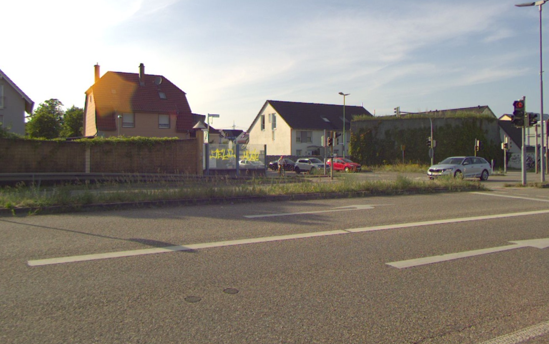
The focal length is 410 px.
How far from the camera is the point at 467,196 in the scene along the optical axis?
13.3 metres

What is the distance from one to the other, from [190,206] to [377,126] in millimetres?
49497

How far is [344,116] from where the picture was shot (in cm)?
6918

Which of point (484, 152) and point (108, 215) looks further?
point (484, 152)

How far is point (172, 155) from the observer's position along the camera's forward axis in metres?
22.0

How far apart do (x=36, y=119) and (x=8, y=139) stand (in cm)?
6235

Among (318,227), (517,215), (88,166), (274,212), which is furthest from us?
(88,166)

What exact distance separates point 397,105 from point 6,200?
34843mm

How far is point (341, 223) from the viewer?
7901mm

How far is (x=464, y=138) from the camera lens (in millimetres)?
53714

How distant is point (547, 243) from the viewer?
719 centimetres

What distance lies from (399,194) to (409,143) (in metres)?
44.0

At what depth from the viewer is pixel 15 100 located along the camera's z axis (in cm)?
3509

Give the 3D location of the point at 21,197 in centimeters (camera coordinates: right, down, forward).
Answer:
(-541, 54, 831)

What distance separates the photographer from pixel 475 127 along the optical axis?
55.5 m

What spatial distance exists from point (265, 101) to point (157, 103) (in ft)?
85.4

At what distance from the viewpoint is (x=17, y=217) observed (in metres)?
7.28

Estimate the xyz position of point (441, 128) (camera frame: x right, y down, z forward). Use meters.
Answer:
(20.77, -5.36, 54.01)

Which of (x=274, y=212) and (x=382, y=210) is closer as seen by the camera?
(x=274, y=212)

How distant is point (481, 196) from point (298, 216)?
24.8ft

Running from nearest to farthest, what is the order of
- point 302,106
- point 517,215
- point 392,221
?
point 392,221 < point 517,215 < point 302,106

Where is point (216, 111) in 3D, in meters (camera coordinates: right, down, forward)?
(-4.20, -4.18, 29.29)

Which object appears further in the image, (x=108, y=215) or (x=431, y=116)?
(x=431, y=116)
